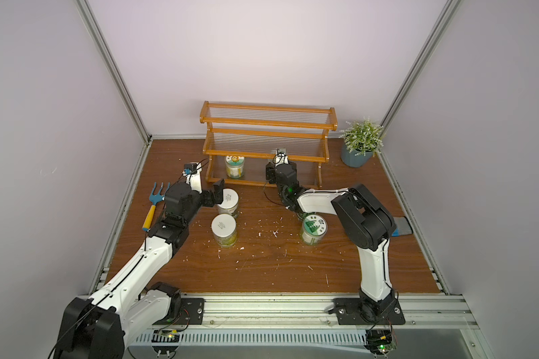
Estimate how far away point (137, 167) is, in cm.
118.5
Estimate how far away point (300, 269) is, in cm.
83.3
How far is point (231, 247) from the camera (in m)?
0.88
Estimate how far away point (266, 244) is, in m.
0.88
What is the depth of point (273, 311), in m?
0.76
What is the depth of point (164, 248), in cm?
55.1
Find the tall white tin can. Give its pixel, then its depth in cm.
(223, 226), 82.6 cm
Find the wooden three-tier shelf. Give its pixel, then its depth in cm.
(254, 134), 102.2 cm
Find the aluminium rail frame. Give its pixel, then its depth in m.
(257, 318), 0.742 m
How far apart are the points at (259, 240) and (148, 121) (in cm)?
77.6
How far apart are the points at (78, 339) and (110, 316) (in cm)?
8.2
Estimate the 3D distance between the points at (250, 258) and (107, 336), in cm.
52.8
